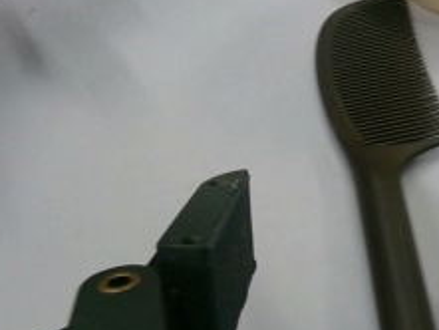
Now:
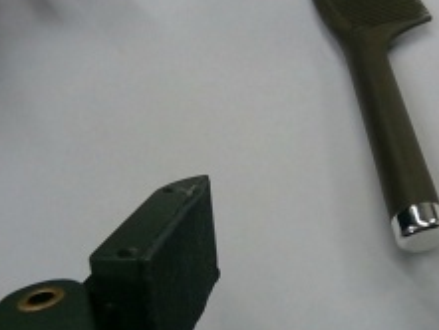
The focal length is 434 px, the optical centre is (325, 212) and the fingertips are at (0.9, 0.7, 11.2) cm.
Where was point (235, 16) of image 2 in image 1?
[233, 99]
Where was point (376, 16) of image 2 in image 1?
[391, 129]
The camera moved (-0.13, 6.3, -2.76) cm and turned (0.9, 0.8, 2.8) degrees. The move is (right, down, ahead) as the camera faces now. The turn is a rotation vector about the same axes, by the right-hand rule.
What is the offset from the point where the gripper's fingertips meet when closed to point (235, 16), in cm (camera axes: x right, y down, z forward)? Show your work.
In image 1: (233, 99)
Lens distortion: small
Without the rotation = (233, 99) rotated by (-0.9, -0.8, -2.8) degrees = (222, 111)
Disparity in y = 111 - 16 = 95 px
Pixels from centre = 111 - 212 = -101 px
Depth = (focal length * move down - pixels from centre * move ahead) / disparity = (434 * 6.3 - (-101) * (-2.76)) / 95 = (2734.2 - 278.76) / 95 = 2455.44 / 95 = 25.8 cm
Right of the camera = (x - centre x) * depth / focal length = (235 - 325) * 25.8 / 434 = -5.4 cm
Down from the camera = (y - centre y) * depth / focal length = (16 - 212) * 25.8 / 434 = -11.7 cm
From the fingertips = (right, down, depth) - fingertips = (-5.4, -11.7, 25.8) - (0.9, 0.7, 11.2) = (-6.3, -12.4, 14.6) cm
Between the fingers? no
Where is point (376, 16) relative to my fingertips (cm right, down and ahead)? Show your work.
In image 1: (391, 129)
Lens distortion: small
Without the rotation = (391, 129) rotated by (-0.9, -0.8, -2.8) degrees = (381, 133)
Disparity in y = 133 - 16 = 117 px
Pixels from centre = 133 - 212 = -79 px
Depth = (focal length * move down - pixels from centre * move ahead) / disparity = (434 * 6.3 - (-79) * (-2.76)) / 117 = (2734.2 - 218.04) / 117 = 2516.16 / 117 = 21.5 cm
Right of the camera = (x - centre x) * depth / focal length = (376 - 325) * 21.5 / 434 = 2.5 cm
Down from the camera = (y - centre y) * depth / focal length = (16 - 212) * 21.5 / 434 = -9.7 cm
From the fingertips = (right, down, depth) - fingertips = (2.5, -9.7, 21.5) - (0.9, 0.7, 11.2) = (1.6, -10.4, 10.3) cm
Between the fingers? no
